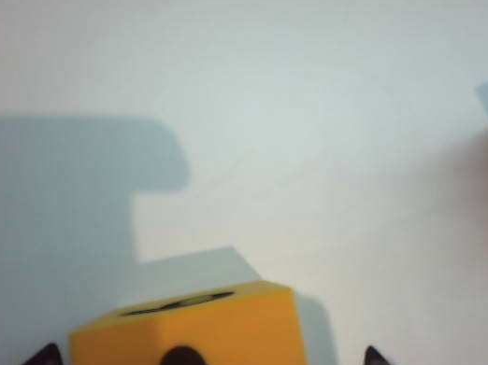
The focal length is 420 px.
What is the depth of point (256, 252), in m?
0.149
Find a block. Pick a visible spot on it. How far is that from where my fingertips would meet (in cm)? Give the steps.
Where the fingertips would meet: pixel (210, 361), depth ≈ 9.5 cm
Block: pixel (218, 351), depth ≈ 9.4 cm
Forward = object depth - fingertip depth = 9.4 - 9.5 = -0.1 cm
Right of the fingertips ≈ 0.2 cm
Down from the fingertips ≈ -0.2 cm
Straight-line distance = √(forward² + right² + down²) = √((-0.1)² + 0.2² + (-0.2)²) = 0.3 cm
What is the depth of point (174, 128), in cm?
15.5
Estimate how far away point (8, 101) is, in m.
0.151
